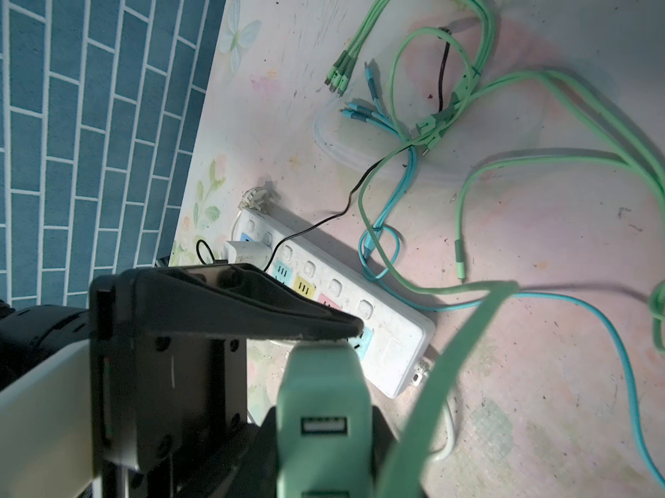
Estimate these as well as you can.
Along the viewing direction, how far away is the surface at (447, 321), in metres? Roughly 0.266 metres from the viewpoint.
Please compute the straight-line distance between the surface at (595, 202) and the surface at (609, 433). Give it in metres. 0.153 metres or so.
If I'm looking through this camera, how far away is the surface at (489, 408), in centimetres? That's 24.4 centimetres.
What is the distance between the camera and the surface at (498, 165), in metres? That's 0.241 metres.
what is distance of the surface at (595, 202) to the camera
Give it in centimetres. 20.6 centimetres or so.
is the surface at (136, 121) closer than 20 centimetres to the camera no
